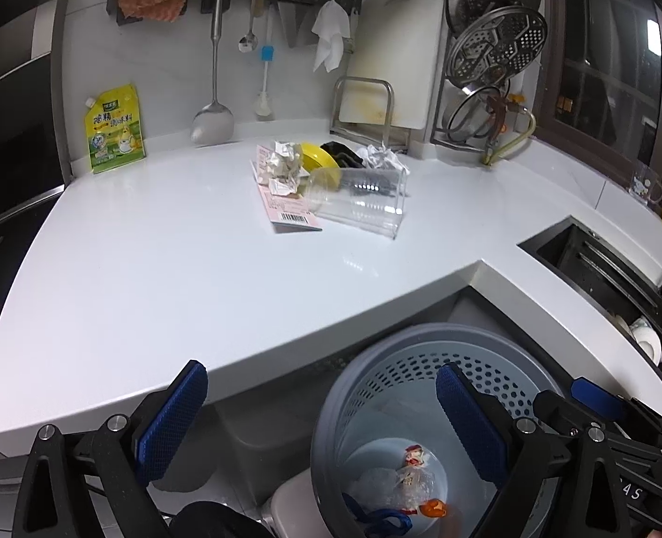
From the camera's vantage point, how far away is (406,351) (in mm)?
282

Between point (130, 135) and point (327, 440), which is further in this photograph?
point (130, 135)

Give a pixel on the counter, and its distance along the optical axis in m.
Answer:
(181, 260), 0.226 m

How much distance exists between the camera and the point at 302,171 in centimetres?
32.1

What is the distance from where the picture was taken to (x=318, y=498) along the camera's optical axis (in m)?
0.153

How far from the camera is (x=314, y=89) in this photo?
65.0cm

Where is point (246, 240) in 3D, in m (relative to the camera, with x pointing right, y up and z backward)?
(-0.078, 0.027, -0.260)

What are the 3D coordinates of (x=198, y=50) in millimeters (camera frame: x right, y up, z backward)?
(-280, 479, -441)

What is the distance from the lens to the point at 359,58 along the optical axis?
1.932ft

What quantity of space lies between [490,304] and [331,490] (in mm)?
262

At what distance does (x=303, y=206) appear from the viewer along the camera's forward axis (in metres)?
0.313

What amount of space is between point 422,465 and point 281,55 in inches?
34.59

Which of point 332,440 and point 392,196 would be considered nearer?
point 332,440

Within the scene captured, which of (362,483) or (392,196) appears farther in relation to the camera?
(362,483)

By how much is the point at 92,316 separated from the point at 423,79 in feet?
2.100

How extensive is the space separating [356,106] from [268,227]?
524mm

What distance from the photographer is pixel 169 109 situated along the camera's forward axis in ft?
1.610

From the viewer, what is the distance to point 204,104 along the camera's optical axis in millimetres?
526
